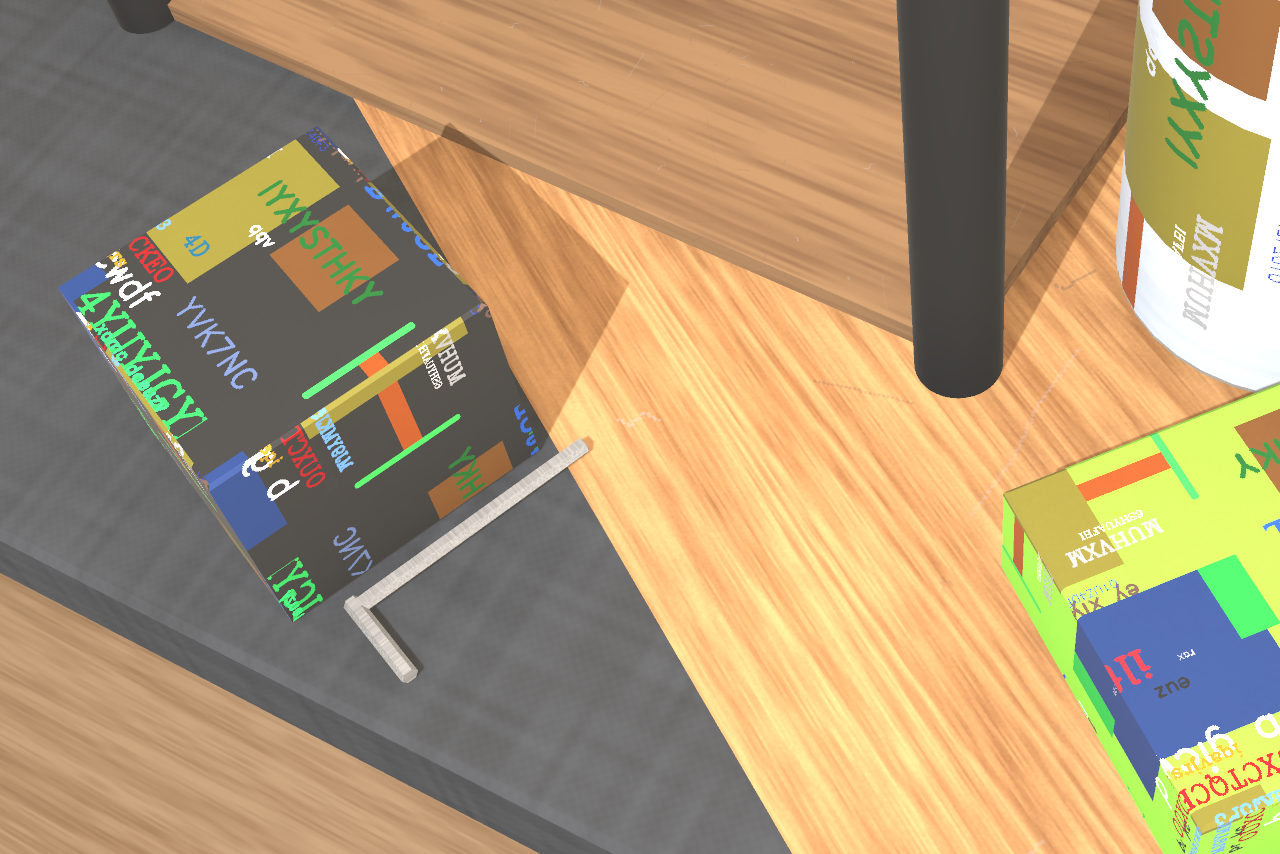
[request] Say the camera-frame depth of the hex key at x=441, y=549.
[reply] 37.6 cm
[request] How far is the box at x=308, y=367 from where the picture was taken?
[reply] 34.5 cm
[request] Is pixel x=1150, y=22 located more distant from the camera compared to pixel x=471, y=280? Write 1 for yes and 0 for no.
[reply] 0
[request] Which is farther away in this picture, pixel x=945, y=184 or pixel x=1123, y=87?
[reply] Pixel x=1123, y=87
